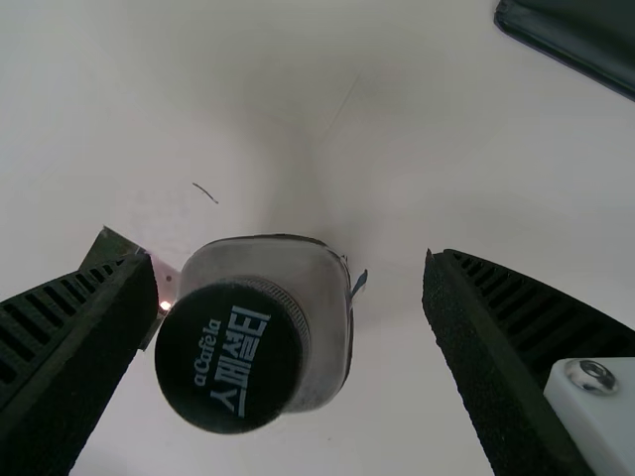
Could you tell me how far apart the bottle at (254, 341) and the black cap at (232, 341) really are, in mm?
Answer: 5 mm
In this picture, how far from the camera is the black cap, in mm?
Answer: 95 mm
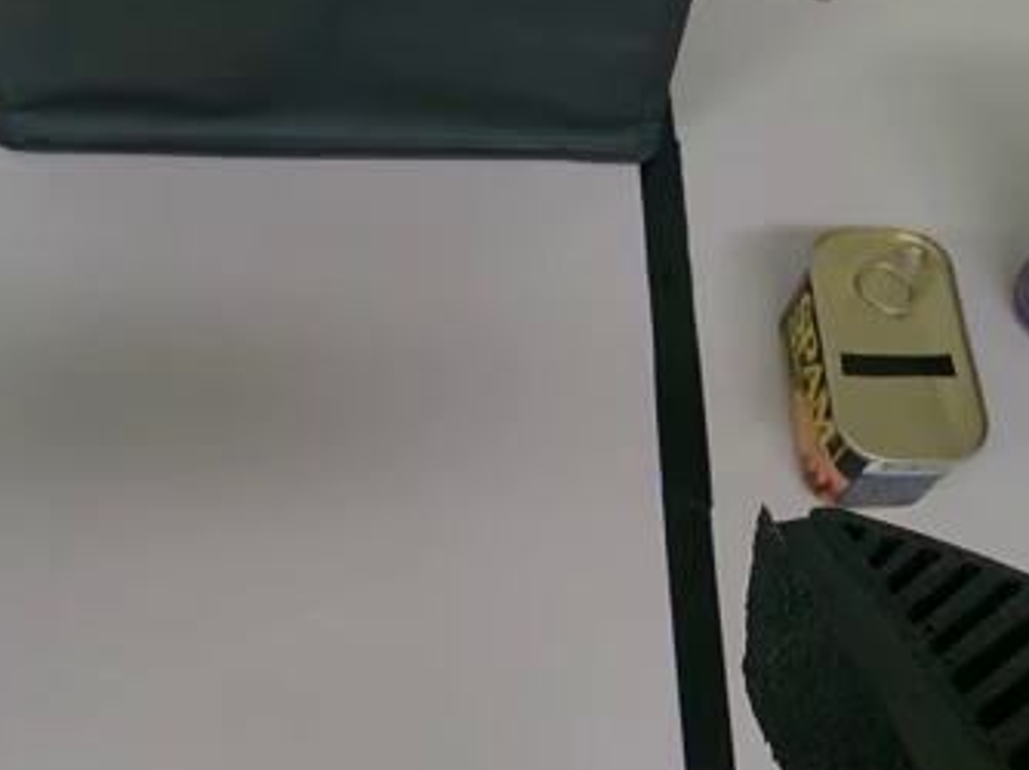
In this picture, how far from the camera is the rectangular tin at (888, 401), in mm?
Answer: 439 mm
